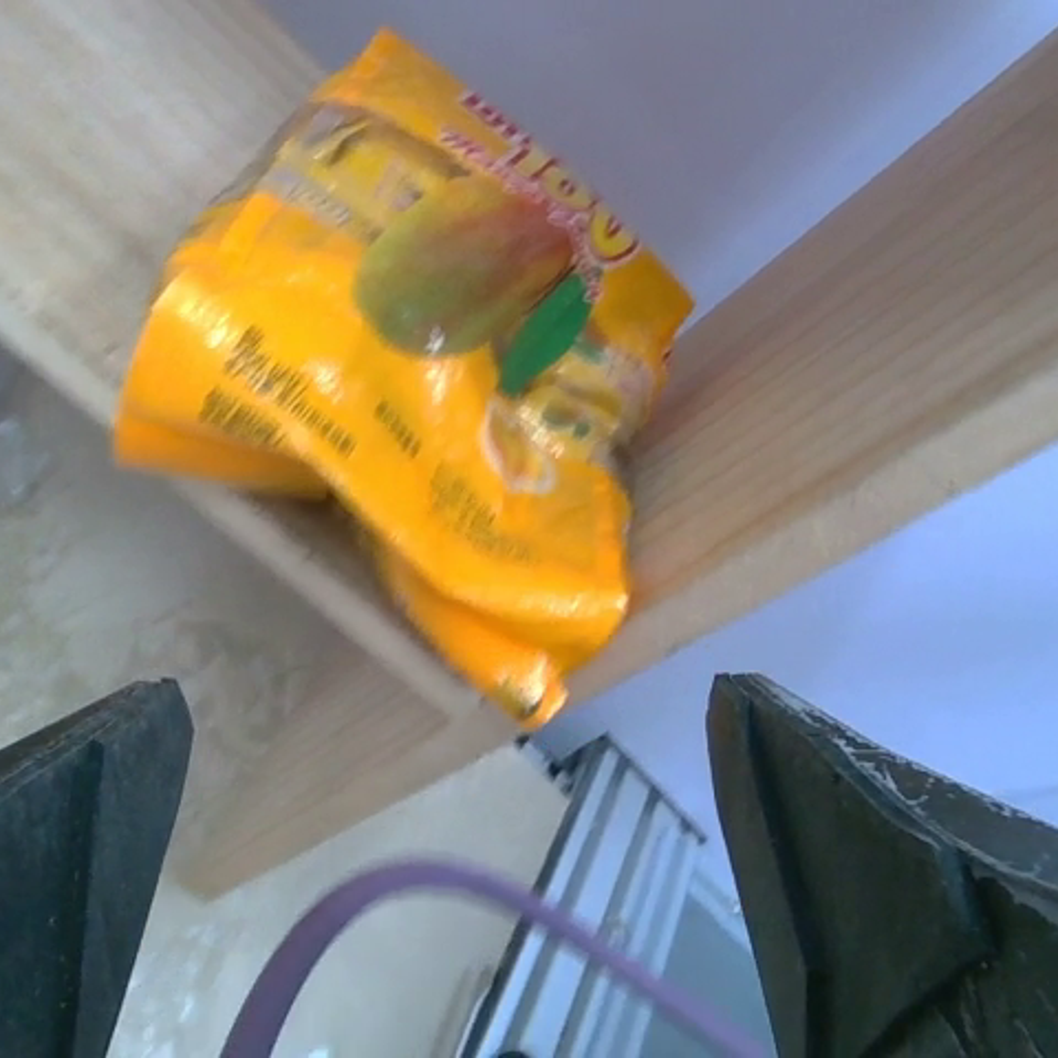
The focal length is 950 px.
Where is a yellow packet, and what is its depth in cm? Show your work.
Position in the image: (371, 270)
Edges: (225, 192), (626, 506)
Size in the image = sqrt((626 - 225)^2 + (506 - 192)^2) = 509 px
Physical size: about 12.3 cm
Distance from the camera = focal length * physical size / size in the image = 950 * 12.3 / 509 = 23.0 cm
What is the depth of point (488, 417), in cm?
22.5
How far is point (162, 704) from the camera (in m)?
0.136
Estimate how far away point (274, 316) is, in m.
0.192
